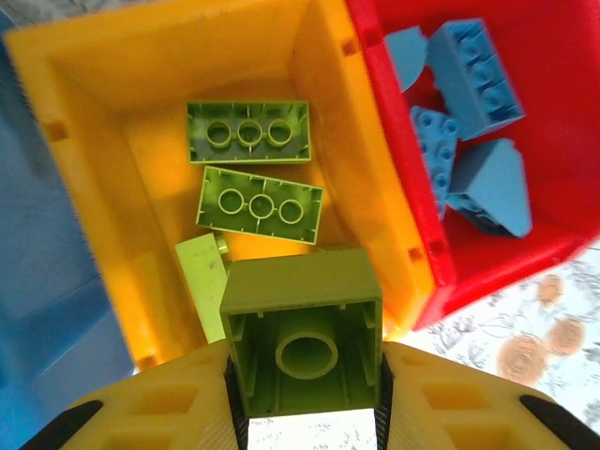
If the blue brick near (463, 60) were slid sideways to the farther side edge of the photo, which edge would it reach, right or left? left
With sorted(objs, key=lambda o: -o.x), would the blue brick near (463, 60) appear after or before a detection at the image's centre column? before
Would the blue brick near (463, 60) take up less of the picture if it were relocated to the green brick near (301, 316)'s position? no
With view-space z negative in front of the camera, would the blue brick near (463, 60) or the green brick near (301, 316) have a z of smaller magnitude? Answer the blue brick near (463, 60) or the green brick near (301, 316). the green brick
